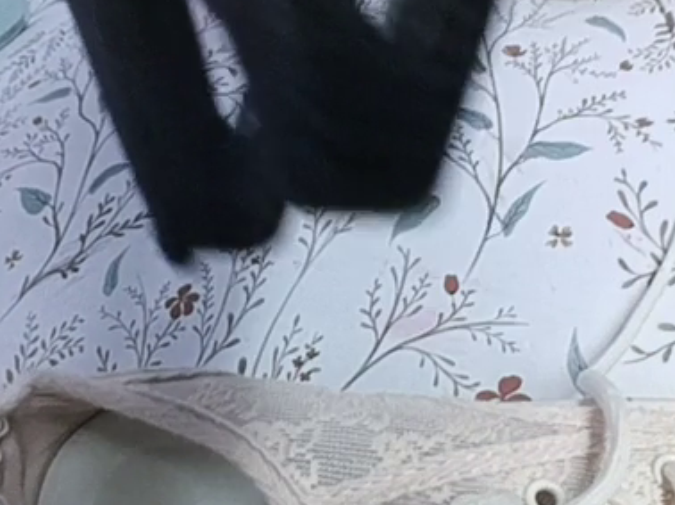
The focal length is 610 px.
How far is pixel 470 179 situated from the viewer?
23.7 centimetres

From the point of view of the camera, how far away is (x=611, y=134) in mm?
239

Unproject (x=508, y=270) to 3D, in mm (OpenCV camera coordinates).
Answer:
(60, 6, 208)

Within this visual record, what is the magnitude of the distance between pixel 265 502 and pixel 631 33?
0.292m

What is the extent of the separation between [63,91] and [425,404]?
32.1cm

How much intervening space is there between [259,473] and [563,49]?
0.259 m

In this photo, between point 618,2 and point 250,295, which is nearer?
point 250,295

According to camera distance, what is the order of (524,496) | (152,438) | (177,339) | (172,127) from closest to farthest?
(172,127) → (524,496) → (152,438) → (177,339)

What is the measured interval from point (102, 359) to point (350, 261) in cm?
10.1

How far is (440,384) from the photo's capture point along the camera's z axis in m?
0.186

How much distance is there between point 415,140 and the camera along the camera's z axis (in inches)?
1.99

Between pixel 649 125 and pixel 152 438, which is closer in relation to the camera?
pixel 152 438

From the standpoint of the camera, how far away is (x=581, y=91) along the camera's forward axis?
26.0 centimetres

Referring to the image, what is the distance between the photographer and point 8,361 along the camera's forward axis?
0.737 ft

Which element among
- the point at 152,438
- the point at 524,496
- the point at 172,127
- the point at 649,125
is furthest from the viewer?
the point at 649,125

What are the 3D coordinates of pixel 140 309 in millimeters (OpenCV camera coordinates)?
(-77, 22, 228)

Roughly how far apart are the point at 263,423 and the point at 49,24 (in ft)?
1.407

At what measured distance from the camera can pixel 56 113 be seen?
0.332 m

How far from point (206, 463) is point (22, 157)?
0.843 feet

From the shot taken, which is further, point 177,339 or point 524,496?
point 177,339

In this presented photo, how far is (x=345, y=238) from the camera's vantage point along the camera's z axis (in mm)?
230

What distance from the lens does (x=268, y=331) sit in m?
0.211

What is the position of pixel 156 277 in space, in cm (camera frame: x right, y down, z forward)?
(-7.2, 1.0, 23.6)
